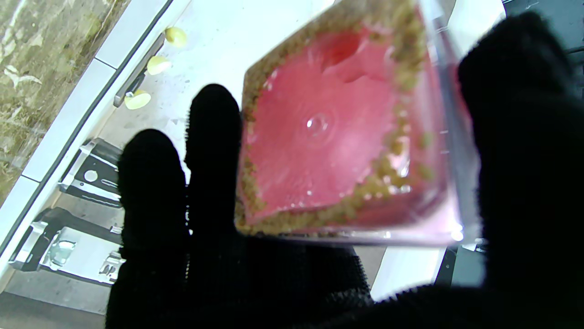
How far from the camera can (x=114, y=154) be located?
1.536 ft

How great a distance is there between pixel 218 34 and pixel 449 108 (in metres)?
0.606

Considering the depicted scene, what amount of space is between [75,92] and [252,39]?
0.373m

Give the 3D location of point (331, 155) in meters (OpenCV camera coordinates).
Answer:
(0.013, -0.002, 0.067)

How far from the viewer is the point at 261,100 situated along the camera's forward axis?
0.082 metres

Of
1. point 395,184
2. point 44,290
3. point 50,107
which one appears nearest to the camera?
point 395,184

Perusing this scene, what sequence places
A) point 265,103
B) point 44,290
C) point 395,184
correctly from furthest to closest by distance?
point 44,290 > point 265,103 > point 395,184

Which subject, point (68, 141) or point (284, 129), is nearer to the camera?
point (284, 129)

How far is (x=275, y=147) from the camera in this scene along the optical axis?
7.8cm

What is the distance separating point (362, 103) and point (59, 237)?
0.576 m

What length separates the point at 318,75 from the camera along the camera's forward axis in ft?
0.233

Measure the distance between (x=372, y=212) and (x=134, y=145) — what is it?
0.258 ft

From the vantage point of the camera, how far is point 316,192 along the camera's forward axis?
0.069 m

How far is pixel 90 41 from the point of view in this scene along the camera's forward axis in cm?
33.2

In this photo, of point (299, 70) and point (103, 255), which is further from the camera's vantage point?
point (103, 255)

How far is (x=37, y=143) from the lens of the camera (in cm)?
34.6

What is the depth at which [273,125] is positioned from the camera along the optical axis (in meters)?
0.079

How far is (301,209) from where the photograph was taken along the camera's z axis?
7.1 centimetres

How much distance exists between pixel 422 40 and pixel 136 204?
0.096 metres

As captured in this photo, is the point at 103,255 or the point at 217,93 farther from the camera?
the point at 103,255

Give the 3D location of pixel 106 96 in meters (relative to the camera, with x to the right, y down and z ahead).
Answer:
(-0.333, -0.127, 0.466)

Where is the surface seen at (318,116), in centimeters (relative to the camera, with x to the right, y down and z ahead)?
(1.0, -1.3, 7.0)

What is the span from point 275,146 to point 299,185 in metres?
0.015
